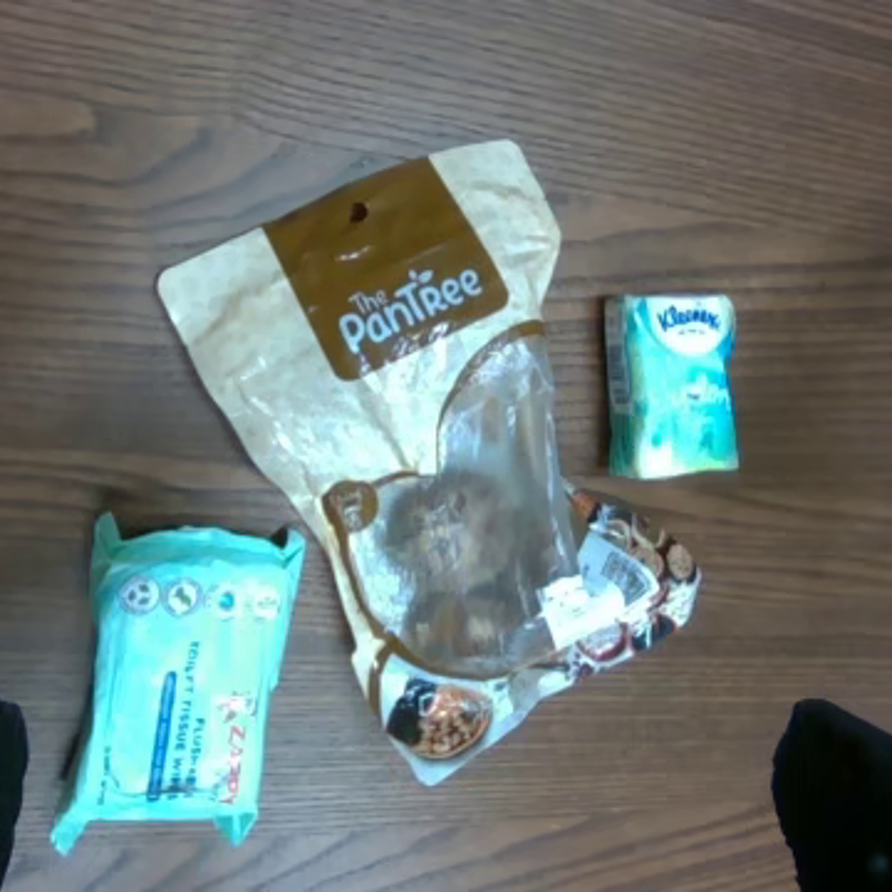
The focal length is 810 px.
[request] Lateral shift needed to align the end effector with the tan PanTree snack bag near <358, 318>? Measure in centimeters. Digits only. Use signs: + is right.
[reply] -1.2
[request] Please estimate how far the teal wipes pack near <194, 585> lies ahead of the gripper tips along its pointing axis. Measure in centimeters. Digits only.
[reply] 17.0
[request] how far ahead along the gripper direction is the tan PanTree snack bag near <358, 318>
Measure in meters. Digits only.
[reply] 0.206
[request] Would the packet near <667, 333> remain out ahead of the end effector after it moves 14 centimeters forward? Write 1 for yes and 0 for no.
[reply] 1
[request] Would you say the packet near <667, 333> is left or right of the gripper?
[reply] right
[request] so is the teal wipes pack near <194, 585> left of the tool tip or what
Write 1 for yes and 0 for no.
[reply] 1
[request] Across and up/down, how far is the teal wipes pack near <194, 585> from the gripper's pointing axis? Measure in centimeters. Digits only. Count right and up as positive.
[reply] -7.2, -10.2
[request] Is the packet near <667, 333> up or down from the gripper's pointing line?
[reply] down
